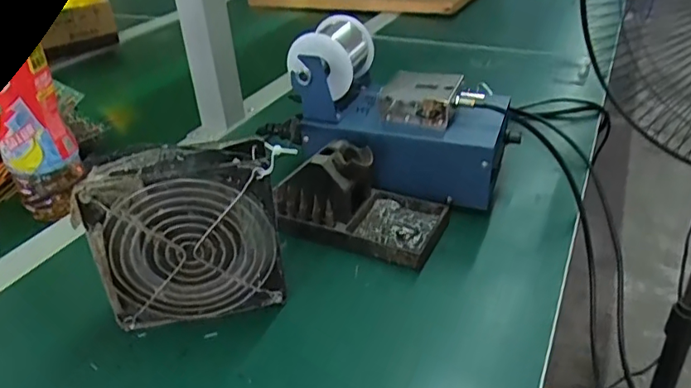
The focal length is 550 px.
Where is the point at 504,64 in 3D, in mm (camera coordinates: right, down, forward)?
(263, -213, 907)

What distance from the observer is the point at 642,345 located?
1.337 meters

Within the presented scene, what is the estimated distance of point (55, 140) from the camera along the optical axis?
1.633 feet

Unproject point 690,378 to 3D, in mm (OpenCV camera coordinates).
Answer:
(745, 399, 1191)

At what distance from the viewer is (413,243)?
455 millimetres

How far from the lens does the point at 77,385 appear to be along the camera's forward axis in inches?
13.72

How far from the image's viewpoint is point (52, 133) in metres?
0.495

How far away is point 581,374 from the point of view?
125.0 cm

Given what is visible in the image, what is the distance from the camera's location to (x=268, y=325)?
0.396 meters

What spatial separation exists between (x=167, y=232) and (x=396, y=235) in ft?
0.621

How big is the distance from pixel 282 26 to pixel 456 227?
80.4 cm

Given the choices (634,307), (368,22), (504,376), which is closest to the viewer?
(504,376)

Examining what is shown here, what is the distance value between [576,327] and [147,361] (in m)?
1.112

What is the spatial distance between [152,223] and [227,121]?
0.329 meters

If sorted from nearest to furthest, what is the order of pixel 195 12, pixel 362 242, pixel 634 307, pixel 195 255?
pixel 195 255 < pixel 362 242 < pixel 195 12 < pixel 634 307

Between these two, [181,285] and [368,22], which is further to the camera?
[368,22]

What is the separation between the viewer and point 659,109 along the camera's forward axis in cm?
58.9

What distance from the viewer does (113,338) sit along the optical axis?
0.385m

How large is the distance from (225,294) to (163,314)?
1.84 inches

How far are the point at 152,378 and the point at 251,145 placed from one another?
16.5 cm

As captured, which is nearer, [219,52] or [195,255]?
[195,255]

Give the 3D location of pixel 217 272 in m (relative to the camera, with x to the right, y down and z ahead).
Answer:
(-0.088, 0.054, 0.378)

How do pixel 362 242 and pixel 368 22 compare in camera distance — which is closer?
pixel 362 242
